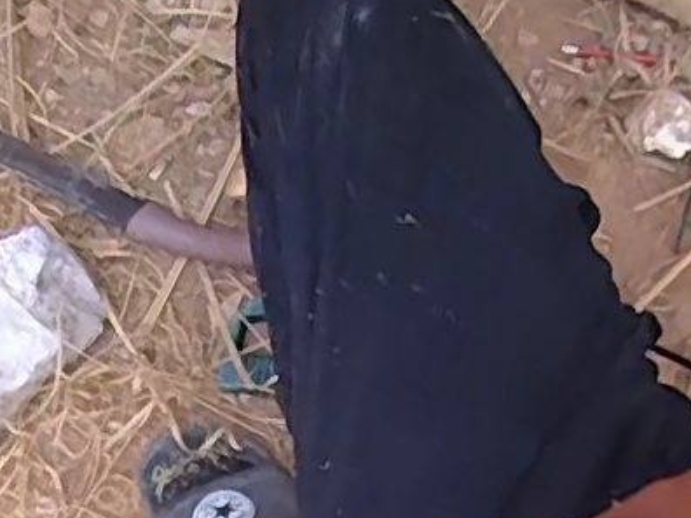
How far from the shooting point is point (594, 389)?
44.2 cm

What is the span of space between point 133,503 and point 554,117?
19.80 inches

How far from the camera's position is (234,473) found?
71.2cm

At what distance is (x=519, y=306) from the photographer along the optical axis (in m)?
0.457

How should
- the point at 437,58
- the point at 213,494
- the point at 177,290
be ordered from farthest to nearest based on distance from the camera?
the point at 177,290 → the point at 213,494 → the point at 437,58

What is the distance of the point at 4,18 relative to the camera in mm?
914

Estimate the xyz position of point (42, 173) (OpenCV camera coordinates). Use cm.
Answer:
(-26.8, -7.6, 84.1)

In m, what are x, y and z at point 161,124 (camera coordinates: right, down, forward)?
(-0.167, -0.122, 0.871)

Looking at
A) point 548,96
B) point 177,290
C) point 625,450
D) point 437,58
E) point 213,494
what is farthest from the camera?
point 548,96

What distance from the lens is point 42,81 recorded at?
2.988 feet

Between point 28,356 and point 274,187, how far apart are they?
31.7 centimetres

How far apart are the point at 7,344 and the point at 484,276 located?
41.0 centimetres

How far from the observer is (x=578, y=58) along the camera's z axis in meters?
0.925

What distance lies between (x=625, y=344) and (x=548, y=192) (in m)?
0.088

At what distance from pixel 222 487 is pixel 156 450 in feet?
0.244

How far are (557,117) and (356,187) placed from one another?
48.4 cm

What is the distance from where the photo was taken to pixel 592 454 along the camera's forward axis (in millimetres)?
422

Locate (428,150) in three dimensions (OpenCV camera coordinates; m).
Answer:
(0.040, -0.052, 0.475)

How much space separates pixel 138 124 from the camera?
34.35 inches

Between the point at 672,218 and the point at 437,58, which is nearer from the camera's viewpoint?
the point at 437,58

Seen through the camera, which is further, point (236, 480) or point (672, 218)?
point (672, 218)

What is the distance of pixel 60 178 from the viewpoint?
0.837m

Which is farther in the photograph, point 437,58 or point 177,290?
point 177,290
